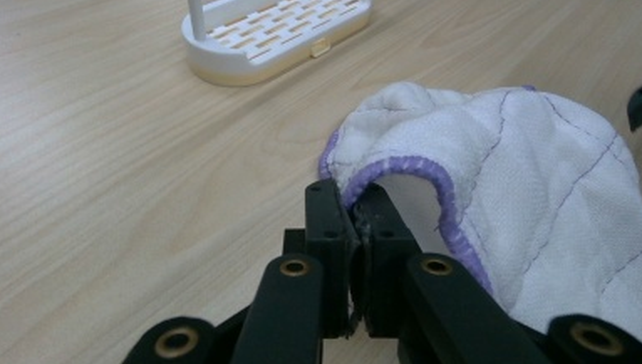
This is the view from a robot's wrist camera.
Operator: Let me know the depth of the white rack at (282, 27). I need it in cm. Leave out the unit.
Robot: 26.8
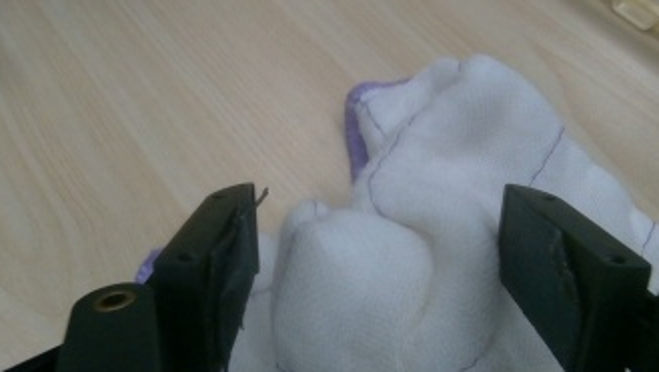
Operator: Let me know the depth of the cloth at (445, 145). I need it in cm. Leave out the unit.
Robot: 11.5
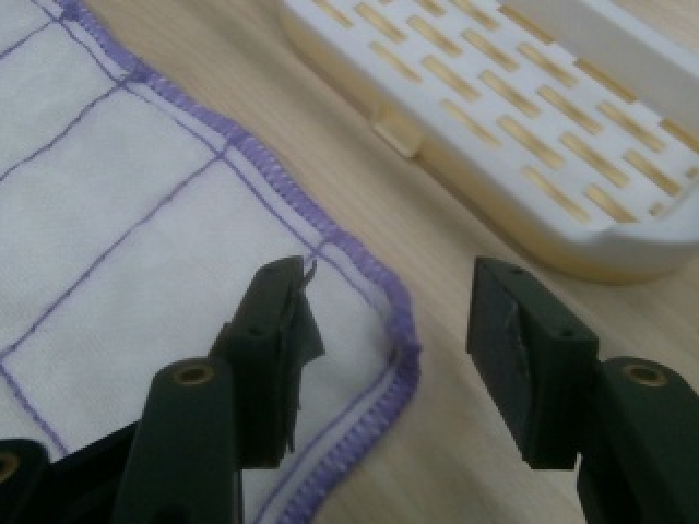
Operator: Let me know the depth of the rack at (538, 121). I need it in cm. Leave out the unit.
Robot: 13.9
